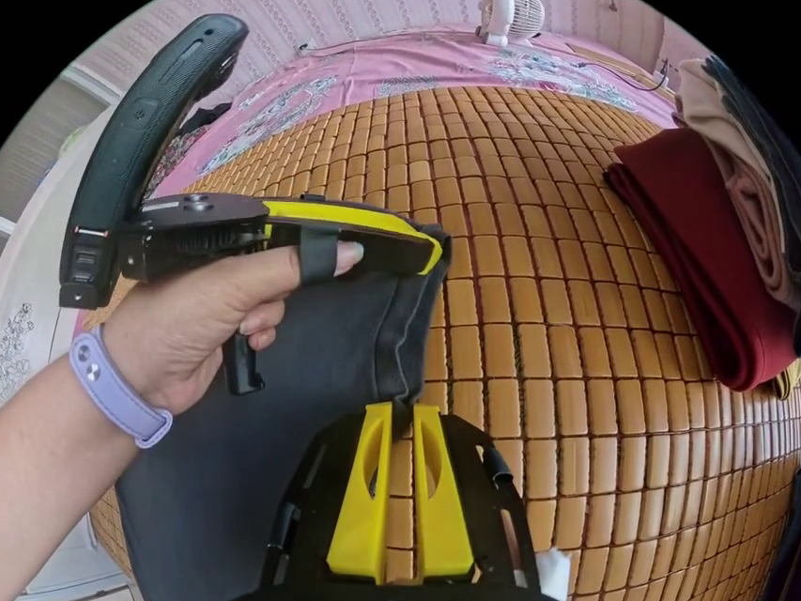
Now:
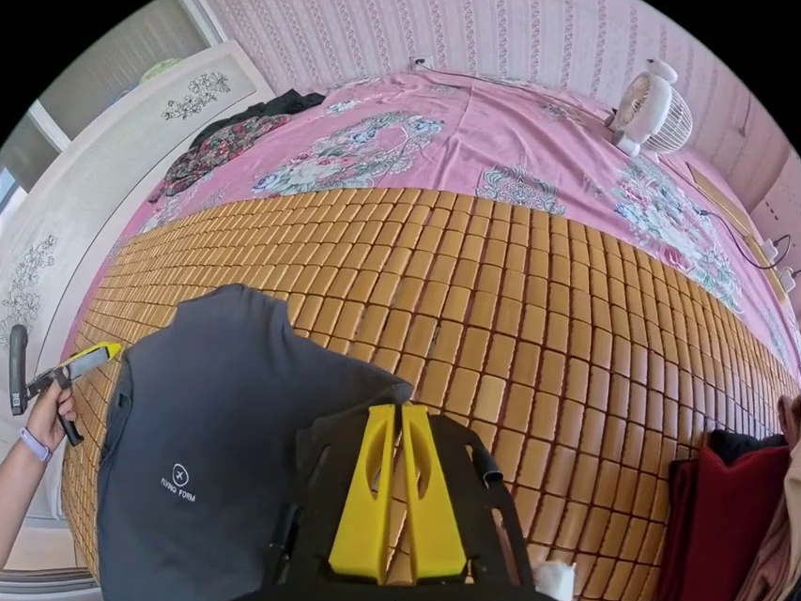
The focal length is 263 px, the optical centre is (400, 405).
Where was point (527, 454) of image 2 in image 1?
[464, 189]
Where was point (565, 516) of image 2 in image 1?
[523, 216]
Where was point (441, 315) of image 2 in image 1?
[367, 153]
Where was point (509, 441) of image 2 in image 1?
[445, 186]
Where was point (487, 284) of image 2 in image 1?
[395, 130]
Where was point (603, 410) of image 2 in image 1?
[516, 157]
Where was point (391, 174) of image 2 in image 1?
[306, 114]
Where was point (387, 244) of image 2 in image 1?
[316, 142]
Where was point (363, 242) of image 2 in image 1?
[298, 149]
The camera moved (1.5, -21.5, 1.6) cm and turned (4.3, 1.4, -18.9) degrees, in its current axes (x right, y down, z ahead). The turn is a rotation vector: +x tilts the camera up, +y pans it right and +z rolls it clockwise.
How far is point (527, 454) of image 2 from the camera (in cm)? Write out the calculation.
In image 1: (464, 189)
Lens distortion: too large to triangulate
Depth ≈ 21.2 cm
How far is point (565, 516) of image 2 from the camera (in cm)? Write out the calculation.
In image 1: (523, 216)
Lens distortion: too large to triangulate
Depth ≈ 19.4 cm
